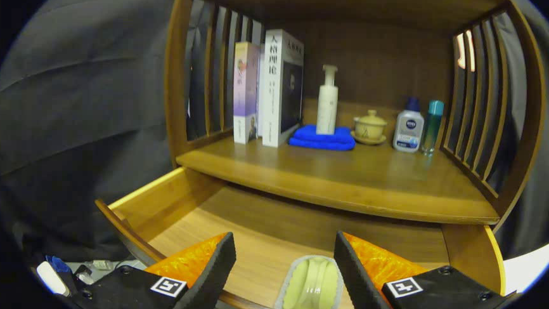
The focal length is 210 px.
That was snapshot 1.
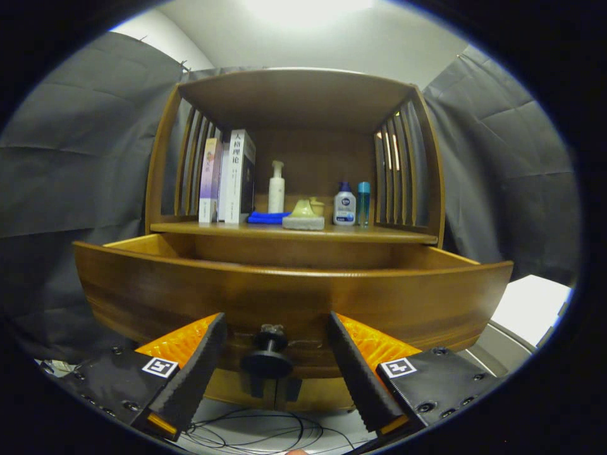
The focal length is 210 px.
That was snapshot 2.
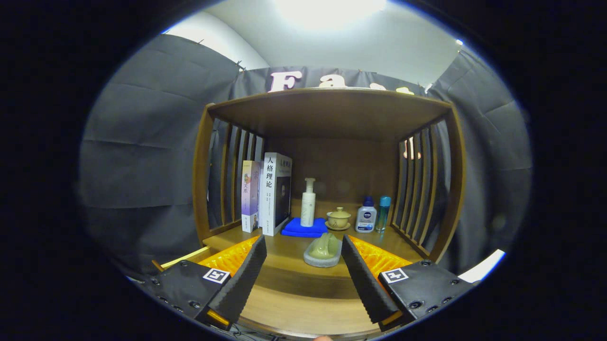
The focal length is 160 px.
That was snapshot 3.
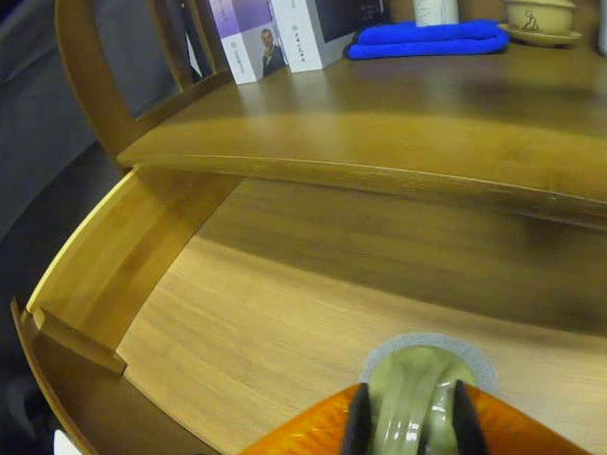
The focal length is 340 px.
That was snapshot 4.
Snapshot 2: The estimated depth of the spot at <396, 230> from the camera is 0.427 meters.
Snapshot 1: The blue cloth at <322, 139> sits 0.411 meters from the camera.
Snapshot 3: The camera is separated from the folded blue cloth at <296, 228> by 0.435 meters.
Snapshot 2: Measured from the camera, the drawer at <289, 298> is 0.147 meters away.
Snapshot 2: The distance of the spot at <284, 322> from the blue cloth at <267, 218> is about 0.377 meters.
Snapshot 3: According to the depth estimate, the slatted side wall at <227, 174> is 0.438 meters from the camera.
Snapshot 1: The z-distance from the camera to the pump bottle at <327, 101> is 0.434 meters.
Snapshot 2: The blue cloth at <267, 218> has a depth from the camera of 0.501 meters.
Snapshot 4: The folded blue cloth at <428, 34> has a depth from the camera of 0.229 meters.
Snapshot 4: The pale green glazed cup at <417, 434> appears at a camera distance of 0.098 meters.
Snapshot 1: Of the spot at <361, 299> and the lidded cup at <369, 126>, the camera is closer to the spot at <361, 299>.
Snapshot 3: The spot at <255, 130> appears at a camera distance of 0.500 meters.
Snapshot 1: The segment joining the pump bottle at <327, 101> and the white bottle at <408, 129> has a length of 0.196 meters.
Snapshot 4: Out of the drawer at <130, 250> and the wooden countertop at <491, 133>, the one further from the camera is the drawer.
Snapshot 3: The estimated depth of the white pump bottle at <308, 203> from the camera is 0.484 meters.
